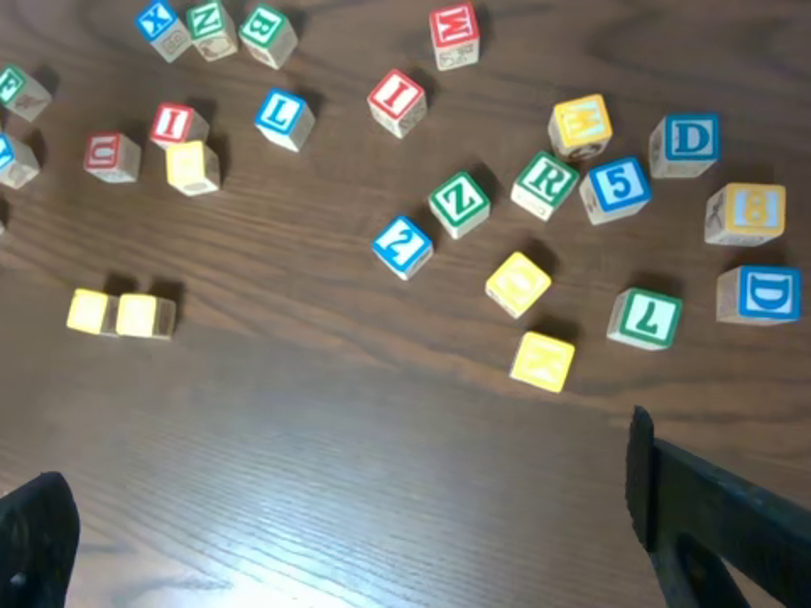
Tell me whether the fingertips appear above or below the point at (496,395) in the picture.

Below.

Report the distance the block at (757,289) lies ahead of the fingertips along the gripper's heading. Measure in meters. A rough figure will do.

0.22 meters.

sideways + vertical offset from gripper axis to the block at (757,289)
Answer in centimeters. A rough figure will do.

Right by 25 centimeters, down by 5 centimeters.

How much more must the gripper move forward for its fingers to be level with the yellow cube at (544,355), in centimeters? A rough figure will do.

22 centimeters.

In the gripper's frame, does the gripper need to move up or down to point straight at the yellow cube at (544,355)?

Down.

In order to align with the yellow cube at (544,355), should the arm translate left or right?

Right.

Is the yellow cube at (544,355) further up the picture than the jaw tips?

Yes.

